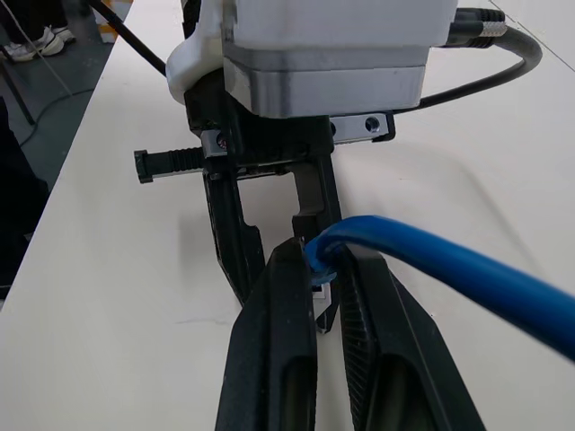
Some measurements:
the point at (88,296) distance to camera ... 16 cm
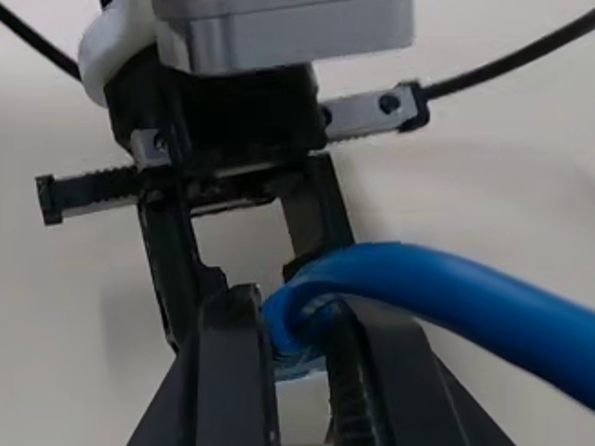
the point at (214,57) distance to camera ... 12 cm
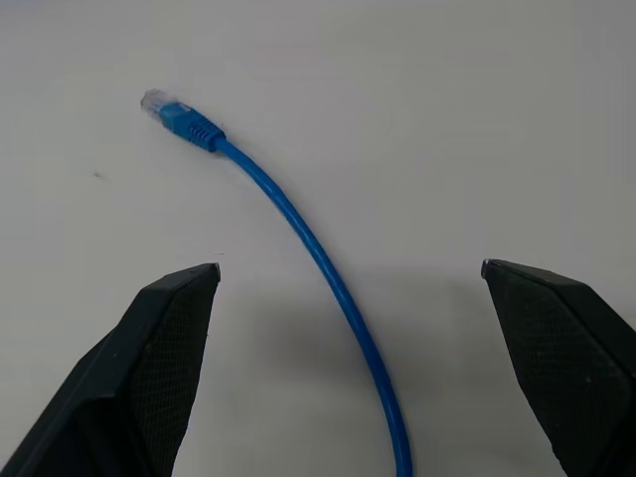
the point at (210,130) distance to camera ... 16 cm
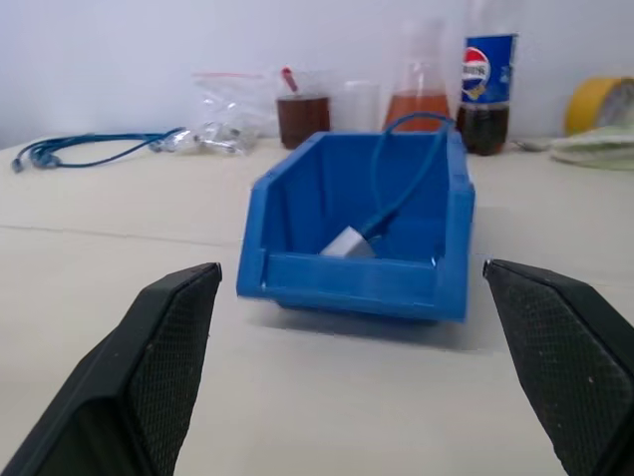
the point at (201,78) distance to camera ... 70 cm
